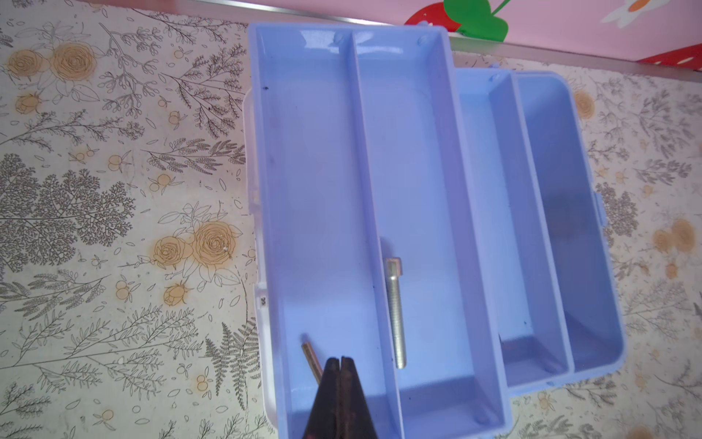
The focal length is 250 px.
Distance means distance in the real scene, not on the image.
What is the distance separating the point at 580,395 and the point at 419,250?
311 millimetres

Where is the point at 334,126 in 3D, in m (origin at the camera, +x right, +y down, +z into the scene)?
(-0.004, -0.063, 0.161)

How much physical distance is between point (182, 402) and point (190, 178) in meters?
0.200

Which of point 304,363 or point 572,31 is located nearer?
point 304,363

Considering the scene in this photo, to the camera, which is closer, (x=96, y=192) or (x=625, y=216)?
(x=96, y=192)

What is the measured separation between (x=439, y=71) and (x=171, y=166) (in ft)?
0.842

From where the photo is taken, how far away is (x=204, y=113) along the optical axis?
26.2cm

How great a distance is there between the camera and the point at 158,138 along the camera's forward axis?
0.252 metres

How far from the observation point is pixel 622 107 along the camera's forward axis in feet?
1.156

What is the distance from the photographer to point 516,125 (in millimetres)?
203

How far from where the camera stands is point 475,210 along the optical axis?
148mm

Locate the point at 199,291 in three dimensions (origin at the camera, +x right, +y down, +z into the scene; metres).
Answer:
(-0.138, 0.057, 0.239)

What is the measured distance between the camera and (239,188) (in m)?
0.257

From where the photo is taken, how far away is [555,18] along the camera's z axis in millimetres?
310

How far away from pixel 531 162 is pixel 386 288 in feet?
0.523

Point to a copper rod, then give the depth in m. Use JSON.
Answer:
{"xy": [309, 355], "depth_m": 0.140}

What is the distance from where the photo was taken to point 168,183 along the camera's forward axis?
0.247 m

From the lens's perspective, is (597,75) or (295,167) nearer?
(295,167)

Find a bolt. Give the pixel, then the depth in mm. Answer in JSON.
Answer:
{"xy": [395, 315], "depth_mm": 143}
